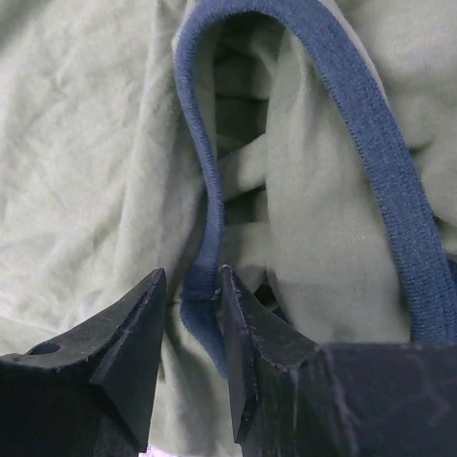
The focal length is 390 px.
- Is the cloth at (45, 178) found to the left or right of the navy-trimmed shoulder strap at (436, 284) in this wrist-cam image?
= left
- i need to know: does the cloth at (45, 178) go farther from the camera or closer to the camera when it's moved to the navy-trimmed shoulder strap at (436, 284)?
= closer
- Down or up in the picture: which way must the cloth at (45, 178) go to end up at the navy-trimmed shoulder strap at (436, 284)?
= down
